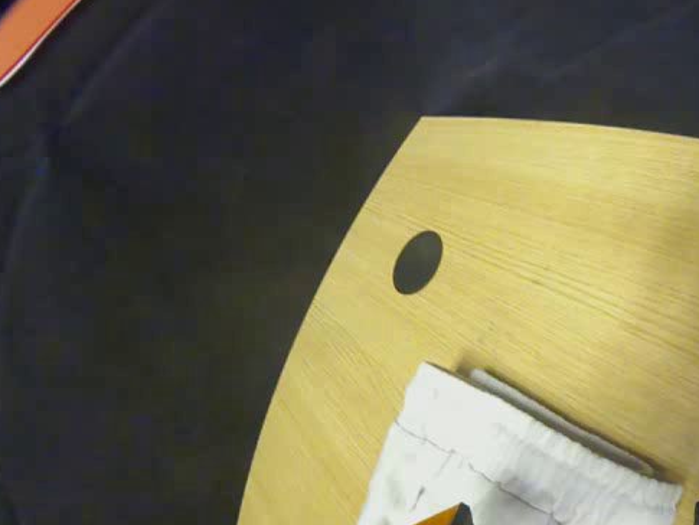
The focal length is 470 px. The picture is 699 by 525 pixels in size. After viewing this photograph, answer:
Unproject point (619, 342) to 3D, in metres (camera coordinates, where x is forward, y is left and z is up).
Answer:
(0.185, -0.124, -0.042)

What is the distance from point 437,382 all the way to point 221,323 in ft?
0.89

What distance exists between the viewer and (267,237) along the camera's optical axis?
17.47 inches

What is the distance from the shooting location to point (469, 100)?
1.547 feet

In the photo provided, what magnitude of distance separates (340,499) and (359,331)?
0.15 m

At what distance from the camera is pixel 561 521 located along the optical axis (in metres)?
0.15

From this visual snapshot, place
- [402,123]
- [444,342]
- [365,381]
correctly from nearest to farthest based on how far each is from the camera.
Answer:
[444,342] < [365,381] < [402,123]

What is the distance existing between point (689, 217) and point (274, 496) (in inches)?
18.11

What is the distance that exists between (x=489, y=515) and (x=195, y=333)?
335 mm

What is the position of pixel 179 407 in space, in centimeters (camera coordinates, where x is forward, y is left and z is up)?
(43.9, 19.1, -15.0)

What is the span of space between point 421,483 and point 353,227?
314 mm

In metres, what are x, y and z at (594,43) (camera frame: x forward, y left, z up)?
(0.401, -0.227, 0.280)

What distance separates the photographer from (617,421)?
0.17m

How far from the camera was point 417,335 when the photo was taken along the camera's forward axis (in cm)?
31.7

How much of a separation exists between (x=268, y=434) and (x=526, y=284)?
1.165 feet

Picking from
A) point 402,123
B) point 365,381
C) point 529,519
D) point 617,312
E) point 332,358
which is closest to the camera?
point 529,519

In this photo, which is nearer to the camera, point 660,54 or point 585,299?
point 585,299

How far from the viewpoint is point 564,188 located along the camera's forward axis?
0.863 ft

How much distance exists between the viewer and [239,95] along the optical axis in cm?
38.1

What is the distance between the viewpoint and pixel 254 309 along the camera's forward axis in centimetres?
45.8

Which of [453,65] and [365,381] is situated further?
[453,65]

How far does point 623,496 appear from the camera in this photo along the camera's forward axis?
5.38 inches

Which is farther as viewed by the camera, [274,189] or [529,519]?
[274,189]
